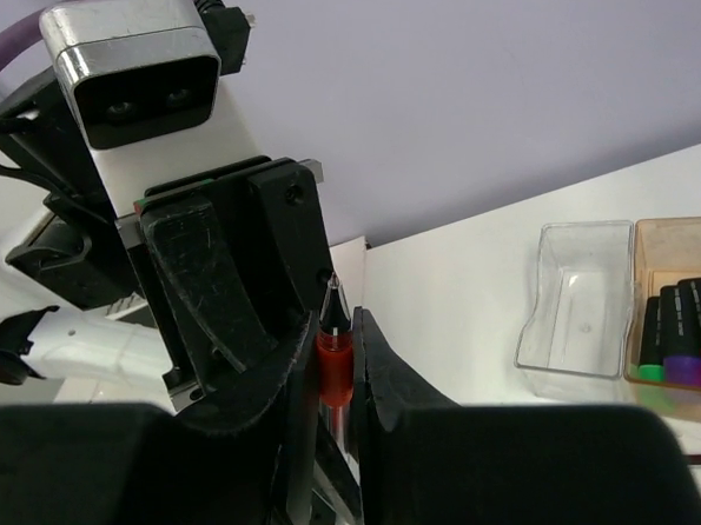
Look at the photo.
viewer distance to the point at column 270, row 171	16.8 centimetres
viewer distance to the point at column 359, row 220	67.4 centimetres
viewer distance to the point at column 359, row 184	62.4 centimetres
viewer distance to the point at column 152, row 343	43.0 centimetres
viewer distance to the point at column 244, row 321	15.6 centimetres
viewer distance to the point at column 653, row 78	48.6 centimetres
